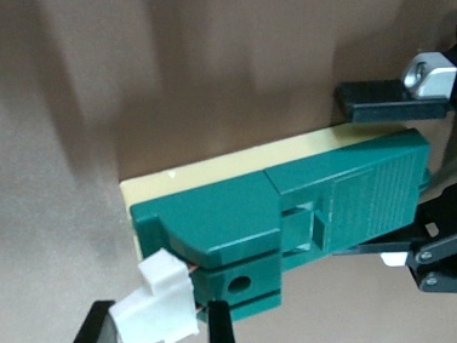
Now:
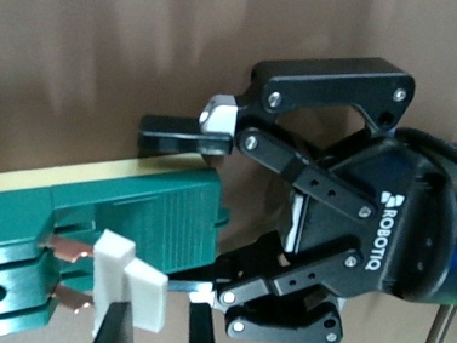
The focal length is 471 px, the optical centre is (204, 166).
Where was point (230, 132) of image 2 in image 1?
[447, 95]
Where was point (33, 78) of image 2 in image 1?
[238, 61]
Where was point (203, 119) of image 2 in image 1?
[411, 82]
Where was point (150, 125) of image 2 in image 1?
[357, 95]
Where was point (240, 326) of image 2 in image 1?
[433, 281]
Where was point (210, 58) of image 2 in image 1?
[409, 13]
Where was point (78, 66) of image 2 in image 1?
[281, 42]
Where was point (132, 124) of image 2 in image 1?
[327, 91]
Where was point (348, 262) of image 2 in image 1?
out of view
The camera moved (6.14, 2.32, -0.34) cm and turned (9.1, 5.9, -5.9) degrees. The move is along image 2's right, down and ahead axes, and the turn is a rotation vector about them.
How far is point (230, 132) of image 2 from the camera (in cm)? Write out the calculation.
Same point in image 1: (447, 95)
Lens distortion: small
Corrected for the turn = (447, 95) rotated by (-9.1, -5.9, 5.9) degrees = (389, 193)
Shift in x = 389 - 230 = 159 px
Pixels from centre = 389 - 204 = 185 px
Depth = (focal length * move right - pixels from centre * move ahead) / shift = (471 * 6.14 - 185 * (-0.34)) / 159 = (2891.94 - (-62.9)) / 159 = 2954.84 / 159 = 18.6 cm
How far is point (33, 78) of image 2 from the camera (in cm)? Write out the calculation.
Same point in image 1: (238, 61)
Lens distortion: small
Corrected for the turn = (238, 61) rotated by (-9.1, -5.9, 5.9) degrees = (196, 139)
Shift in x = 196 - 33 = 163 px
Pixels from centre = 196 - 204 = -8 px
Depth = (focal length * move right - pixels from centre * move ahead) / shift = (471 * 6.14 - (-8) * (-0.34)) / 163 = (2891.94 - 2.72) / 163 = 2889.22 / 163 = 17.7 cm
